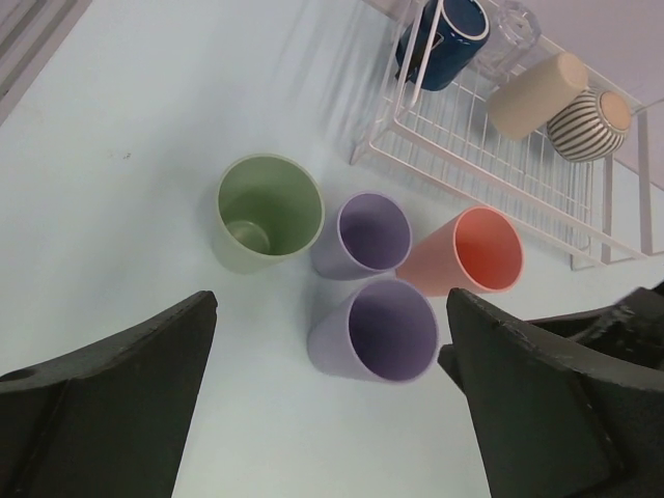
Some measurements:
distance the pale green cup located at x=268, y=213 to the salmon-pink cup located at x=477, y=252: 9.2 inches
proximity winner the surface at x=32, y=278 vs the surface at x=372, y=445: the surface at x=32, y=278
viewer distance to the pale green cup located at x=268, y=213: 16.2 inches
